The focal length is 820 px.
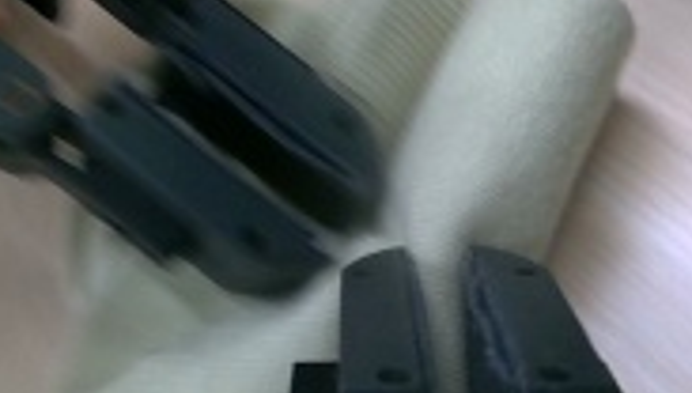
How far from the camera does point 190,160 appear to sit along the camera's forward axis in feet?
0.331

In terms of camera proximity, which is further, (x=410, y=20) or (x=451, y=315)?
(x=410, y=20)

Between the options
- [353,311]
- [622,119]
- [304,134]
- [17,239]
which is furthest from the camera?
[17,239]

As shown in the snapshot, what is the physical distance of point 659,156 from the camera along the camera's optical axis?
121 mm

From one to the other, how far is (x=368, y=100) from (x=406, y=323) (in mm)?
52

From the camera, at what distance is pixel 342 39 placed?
13.2cm

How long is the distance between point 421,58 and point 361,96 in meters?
0.013

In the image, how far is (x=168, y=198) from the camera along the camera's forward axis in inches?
3.90

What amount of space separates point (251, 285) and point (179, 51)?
34 mm

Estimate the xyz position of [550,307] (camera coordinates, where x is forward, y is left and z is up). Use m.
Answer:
(0.081, -0.021, -0.011)

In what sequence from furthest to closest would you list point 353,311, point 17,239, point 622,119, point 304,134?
point 17,239
point 622,119
point 304,134
point 353,311

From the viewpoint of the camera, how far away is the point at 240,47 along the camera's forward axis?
0.358 ft

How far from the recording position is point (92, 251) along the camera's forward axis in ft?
0.484

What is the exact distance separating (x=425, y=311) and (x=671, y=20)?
0.073 metres

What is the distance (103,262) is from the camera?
0.138 m

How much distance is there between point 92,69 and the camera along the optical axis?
7.67 inches

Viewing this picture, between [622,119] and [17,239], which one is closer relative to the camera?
[622,119]

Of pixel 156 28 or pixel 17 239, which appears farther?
pixel 17 239

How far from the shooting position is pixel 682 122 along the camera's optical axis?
0.122 metres

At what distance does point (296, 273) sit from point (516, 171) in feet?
0.096

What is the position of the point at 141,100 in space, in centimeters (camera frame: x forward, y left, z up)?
(10.9, 2.6, 1.2)

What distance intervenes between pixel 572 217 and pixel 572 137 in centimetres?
2.6

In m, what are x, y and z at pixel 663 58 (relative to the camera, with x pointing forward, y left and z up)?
(0.129, -0.049, 0.021)
